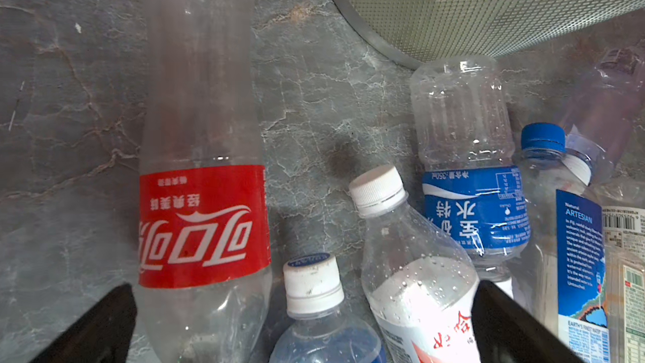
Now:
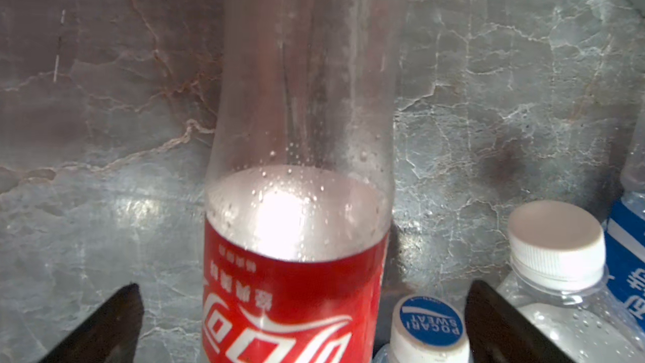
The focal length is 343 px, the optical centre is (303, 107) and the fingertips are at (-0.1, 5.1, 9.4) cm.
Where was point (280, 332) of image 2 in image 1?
[207, 220]
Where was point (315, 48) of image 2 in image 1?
[204, 78]
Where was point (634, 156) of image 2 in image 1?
[421, 144]
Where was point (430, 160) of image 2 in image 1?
[294, 163]
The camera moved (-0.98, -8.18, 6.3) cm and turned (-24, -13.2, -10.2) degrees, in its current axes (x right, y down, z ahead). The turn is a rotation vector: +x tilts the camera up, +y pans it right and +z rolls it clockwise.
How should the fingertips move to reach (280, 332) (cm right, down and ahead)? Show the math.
Same point in image 1: (207, 220)
Lens distortion: small
With the camera's turn undone = (207, 220) rotated by (24, 13.2, 10.2) degrees = (287, 61)
Parallax in y = 61 − 332 = -271 px
Pixels from centre = 61 − 107 = -46 px
Depth = (focal length × move down − pixels from centre × move ahead) / parallax = (343 × (-8.18) − (-46) × 6.3) / (-271) = (-2805.74 − (-289.8)) / (-271) = -2515.94 / (-271) = 9.3 cm
Right of the camera ≈ -0.6 cm
Down from the camera ≈ 5.7 cm
From the fingertips = (right, down, depth) − fingertips = (-0.6, 5.7, 9.3) − (-0.1, 5.1, 9.4) = (-0.5, 0.6, -0.1) cm
Between the fingers? yes
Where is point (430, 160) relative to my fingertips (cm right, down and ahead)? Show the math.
Same point in image 1: (294, 163)
Lens distortion: small
With the camera's turn undone = (294, 163) rotated by (24, 13.2, 10.2) degrees = (379, 21)
Parallax in y = 21 − 160 = -139 px
Pixels from centre = 21 − 107 = -86 px
Depth = (focal length × move down − pixels from centre × move ahead) / parallax = (343 × (-8.18) − (-86) × 6.3) / (-139) = (-2805.74 − (-541.8)) / (-139) = -2263.94 / (-139) = 16.3 cm
Right of the camera = (x − centre x) × depth / focal length = (430 − 303) × 16.3 / 343 = 6.0 cm
Down from the camera = (y − centre y) × depth / focal length = (160 − 107) × 16.3 / 343 = 2.5 cm
From the fingertips = (right, down, depth) − fingertips = (6.0, 2.5, 16.3) − (-0.1, 5.1, 9.4) = (6.1, -2.6, 6.9) cm
Between the fingers? no
